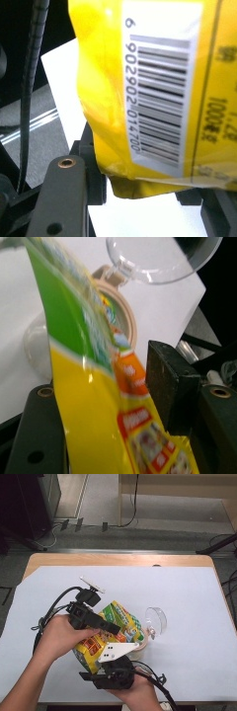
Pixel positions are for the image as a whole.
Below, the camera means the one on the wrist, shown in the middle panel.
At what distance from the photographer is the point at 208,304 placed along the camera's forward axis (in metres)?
1.349

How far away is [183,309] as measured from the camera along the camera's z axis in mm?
416

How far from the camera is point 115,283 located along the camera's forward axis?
192 mm

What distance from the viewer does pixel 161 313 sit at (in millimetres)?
375

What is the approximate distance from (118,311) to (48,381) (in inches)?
4.36

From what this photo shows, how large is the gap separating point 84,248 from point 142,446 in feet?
0.913

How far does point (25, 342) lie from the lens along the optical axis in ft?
0.733

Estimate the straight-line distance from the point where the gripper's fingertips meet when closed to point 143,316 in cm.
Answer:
24.8

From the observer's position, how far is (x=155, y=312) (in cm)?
36.6

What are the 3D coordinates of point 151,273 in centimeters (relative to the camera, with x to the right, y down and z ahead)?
(2.7, -7.0, 18.4)

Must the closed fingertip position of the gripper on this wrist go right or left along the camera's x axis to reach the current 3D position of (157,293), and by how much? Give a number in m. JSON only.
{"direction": "right", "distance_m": 0.067}

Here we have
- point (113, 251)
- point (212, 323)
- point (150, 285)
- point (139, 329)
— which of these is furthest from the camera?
point (212, 323)

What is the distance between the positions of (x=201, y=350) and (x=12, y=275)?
5.086 feet

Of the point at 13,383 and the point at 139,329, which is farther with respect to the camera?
the point at 139,329

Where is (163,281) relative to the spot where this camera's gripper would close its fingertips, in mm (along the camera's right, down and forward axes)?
(38, -64, 72)

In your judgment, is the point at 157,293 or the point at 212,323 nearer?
the point at 157,293

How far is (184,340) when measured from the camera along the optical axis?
149.6 cm

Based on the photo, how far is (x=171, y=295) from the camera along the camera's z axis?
40.1 cm

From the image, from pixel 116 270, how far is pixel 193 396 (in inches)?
5.39

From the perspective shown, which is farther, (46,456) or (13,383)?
(13,383)

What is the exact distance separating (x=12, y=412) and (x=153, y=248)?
0.356 metres

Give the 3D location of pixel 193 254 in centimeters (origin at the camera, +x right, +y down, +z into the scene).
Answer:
(5.8, -7.9, 17.4)

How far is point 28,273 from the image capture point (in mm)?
239

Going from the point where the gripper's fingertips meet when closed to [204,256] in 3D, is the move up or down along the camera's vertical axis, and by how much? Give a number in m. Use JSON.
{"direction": "up", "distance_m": 0.077}

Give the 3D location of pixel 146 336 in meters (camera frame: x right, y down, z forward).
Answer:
(0.043, -0.030, 0.345)

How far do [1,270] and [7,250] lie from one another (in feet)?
0.091

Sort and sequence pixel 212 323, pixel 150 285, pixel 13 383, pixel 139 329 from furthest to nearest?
pixel 212 323
pixel 150 285
pixel 139 329
pixel 13 383
